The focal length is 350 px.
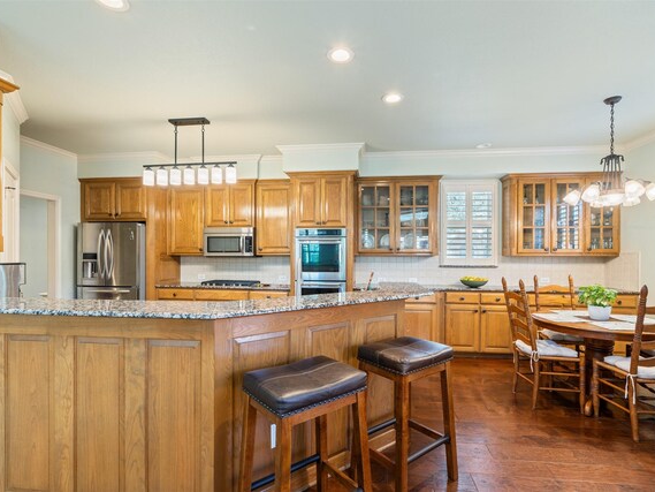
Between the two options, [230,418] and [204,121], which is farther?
[204,121]

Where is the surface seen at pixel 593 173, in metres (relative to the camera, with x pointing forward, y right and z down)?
(4.23, 3.32, -0.90)

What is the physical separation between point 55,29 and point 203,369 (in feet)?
7.20

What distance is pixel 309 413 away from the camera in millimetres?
1405

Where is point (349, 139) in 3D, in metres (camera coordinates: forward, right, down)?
(4.04, 0.26, -1.24)

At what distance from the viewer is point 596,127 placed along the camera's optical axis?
3.56 m

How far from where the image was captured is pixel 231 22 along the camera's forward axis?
6.62ft

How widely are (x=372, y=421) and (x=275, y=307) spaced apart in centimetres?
113

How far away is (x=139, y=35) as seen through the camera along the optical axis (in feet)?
7.04

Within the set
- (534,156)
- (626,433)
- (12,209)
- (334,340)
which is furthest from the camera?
(534,156)

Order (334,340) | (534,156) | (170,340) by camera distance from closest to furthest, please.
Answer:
(170,340)
(334,340)
(534,156)

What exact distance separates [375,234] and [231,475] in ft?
11.2

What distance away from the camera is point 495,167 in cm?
448

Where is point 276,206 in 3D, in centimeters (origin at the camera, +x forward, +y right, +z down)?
(472, -69, -53)

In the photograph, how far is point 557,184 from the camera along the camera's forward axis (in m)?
4.31

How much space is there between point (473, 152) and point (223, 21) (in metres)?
3.54

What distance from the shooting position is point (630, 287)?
13.3 feet

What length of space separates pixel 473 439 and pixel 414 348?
1.08m

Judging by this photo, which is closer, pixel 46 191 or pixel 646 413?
pixel 646 413

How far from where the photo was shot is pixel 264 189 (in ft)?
15.6

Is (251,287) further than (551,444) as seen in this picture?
Yes

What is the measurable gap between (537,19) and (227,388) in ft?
8.43

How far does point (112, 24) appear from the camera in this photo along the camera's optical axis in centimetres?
205
